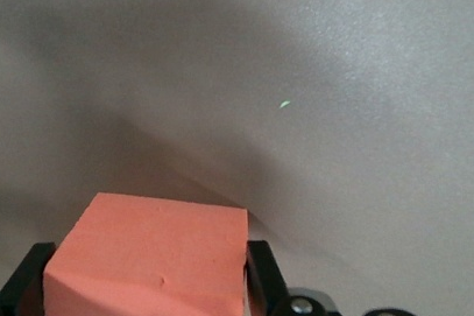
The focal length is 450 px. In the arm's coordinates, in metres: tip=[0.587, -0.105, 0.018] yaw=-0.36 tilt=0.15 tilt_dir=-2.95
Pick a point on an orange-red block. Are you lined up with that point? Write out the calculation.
Orange-red block: pixel (149, 283)
Where the gripper would land: (151, 257)
Gap right in the picture ≈ 0.006 m
Gap up in the picture ≈ 0.012 m (measured in the arm's xy plane; from this camera angle, the point appears below the landing spot)
Picture right, in the arm's axes = (cos(yaw), sin(yaw)) = (cos(-0.36), sin(-0.36)) = (0.936, -0.352)
Picture up, in the arm's axes = (-sin(yaw), cos(yaw)) = (0.352, 0.936)
Move = gap right · picture right + gap up · picture up = 0.006 · (0.936, -0.352) + 0.012 · (0.352, 0.936) = (0.010, 0.009) m
Target = tip + move = (0.587, -0.105) + (0.010, 0.009) = (0.597, -0.096) m
Length of the move = √(0.010² + 0.009²) = 0.013 m
Lined up (within 0.02 m)? 0.013 < 0.02, so yes
